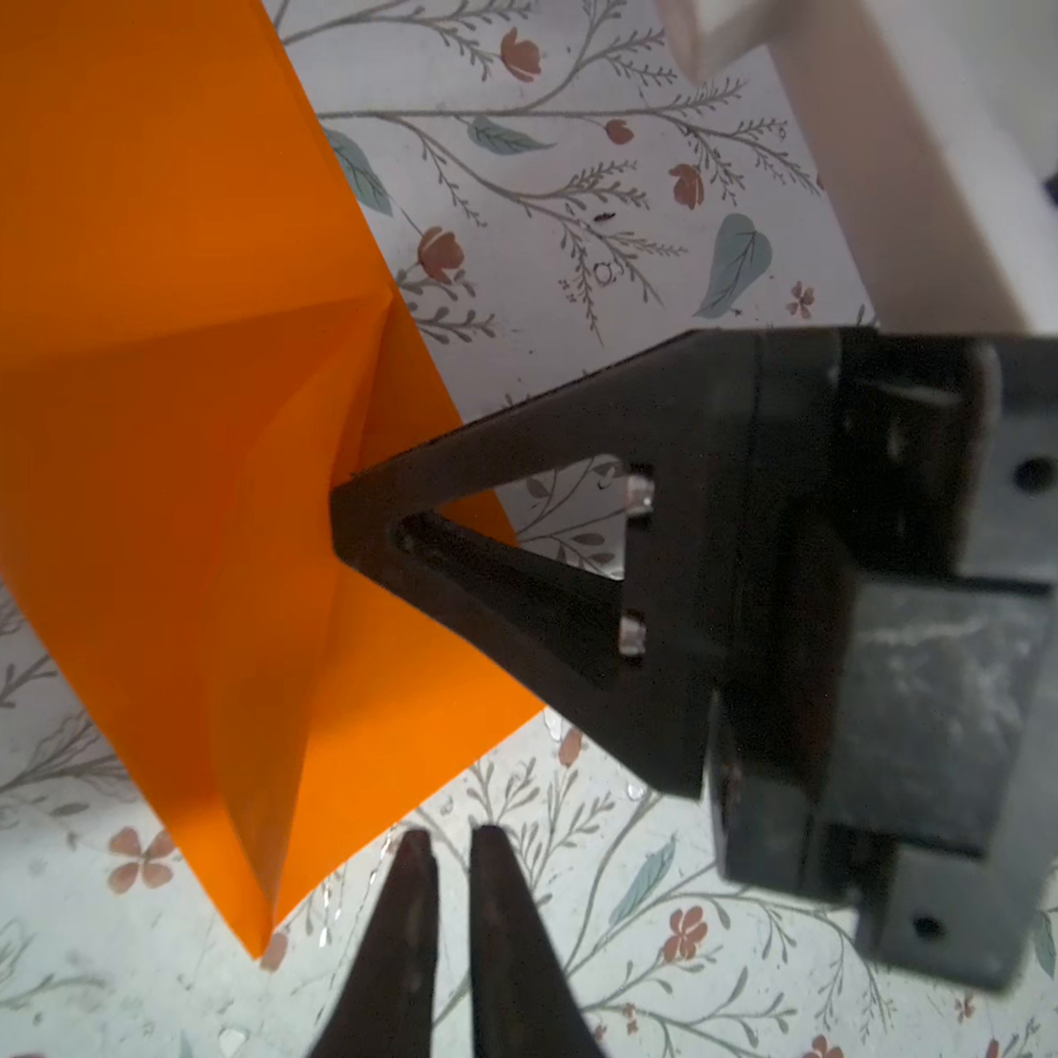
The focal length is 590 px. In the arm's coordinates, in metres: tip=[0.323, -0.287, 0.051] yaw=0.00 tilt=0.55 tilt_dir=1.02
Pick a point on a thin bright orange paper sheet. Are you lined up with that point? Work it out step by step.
Thin bright orange paper sheet: at (48, 189)
Where the gripper would land: (391, 753)
Error right in the picture ≈ -0.068 m
Error up in the picture ≈ 0.112 m
Picture right, in the arm's axes = (cos(yaw), sin(yaw)) = (cos(0.00), sin(0.00)) = (1.000, 0.000)
Picture up, in the arm's axes = (-sin(yaw), cos(yaw)) = (0.000, 1.000)
Move = error right × picture right + error up × picture up = -0.068 × (1.000, 0.000) + 0.112 × (0.000, 1.000) = (-0.068, 0.112) m
Goal = tip + move = (0.323, -0.287) + (-0.068, 0.112) = (0.255, -0.175) m
Distance to move = √((-0.068)² + 0.112²) = 0.131 m
Lined up (within 0.02 m)? 0.131 ≥ 0.02, so no
